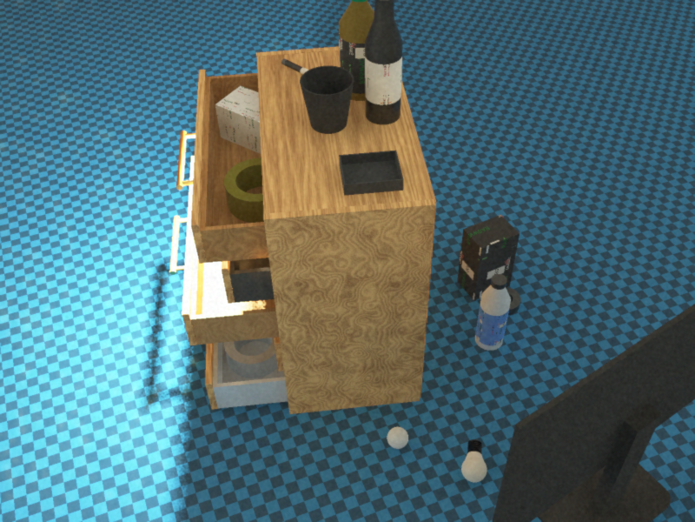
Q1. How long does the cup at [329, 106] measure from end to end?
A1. 0.11 metres.

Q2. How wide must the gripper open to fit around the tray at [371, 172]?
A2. 0.09 metres.

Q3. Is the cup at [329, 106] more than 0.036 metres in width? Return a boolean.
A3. True

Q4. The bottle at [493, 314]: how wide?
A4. 0.06 metres.

